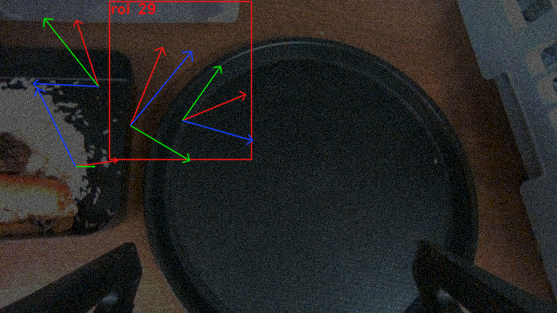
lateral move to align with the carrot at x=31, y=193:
22.1 cm to the left
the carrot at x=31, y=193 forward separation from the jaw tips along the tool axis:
13.9 cm
